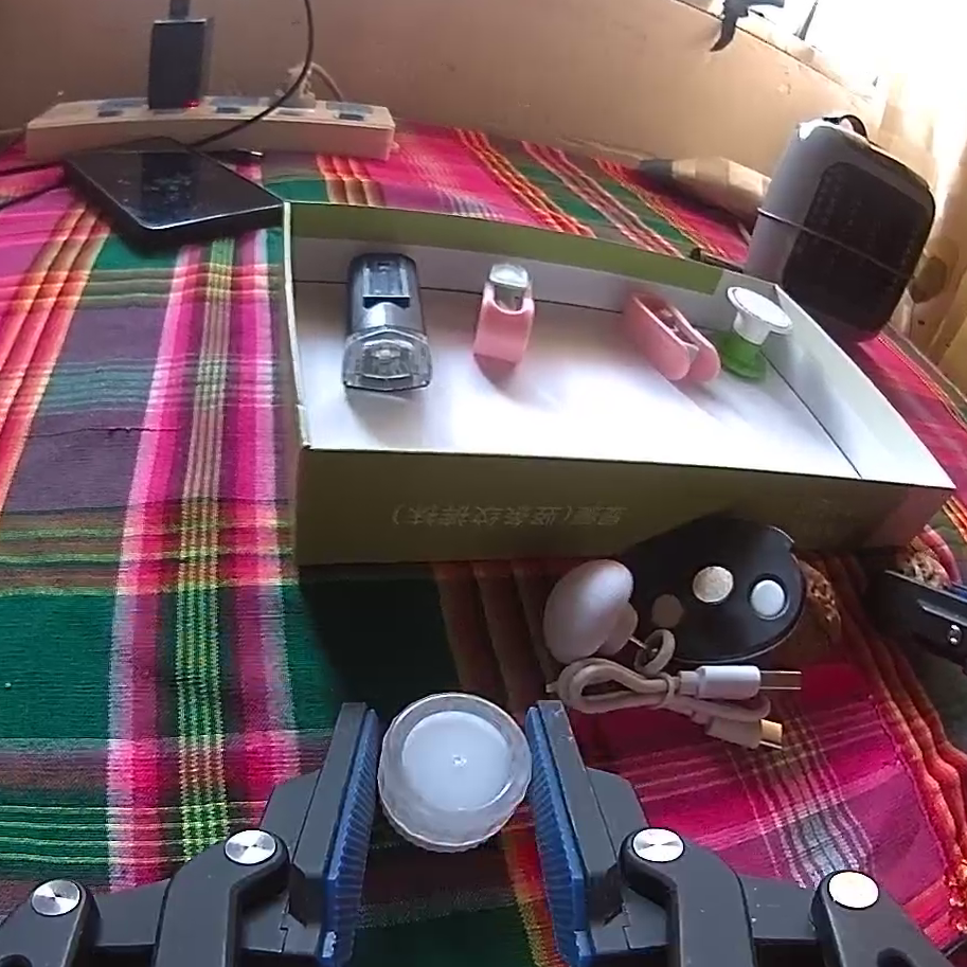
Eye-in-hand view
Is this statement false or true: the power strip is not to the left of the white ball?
false

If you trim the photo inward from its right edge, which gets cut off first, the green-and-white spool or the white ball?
the green-and-white spool

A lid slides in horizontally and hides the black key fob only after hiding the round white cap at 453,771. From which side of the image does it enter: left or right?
left

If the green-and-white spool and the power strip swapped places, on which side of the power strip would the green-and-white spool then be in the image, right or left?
left

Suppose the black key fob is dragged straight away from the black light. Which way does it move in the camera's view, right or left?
right

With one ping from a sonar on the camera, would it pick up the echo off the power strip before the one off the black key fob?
no

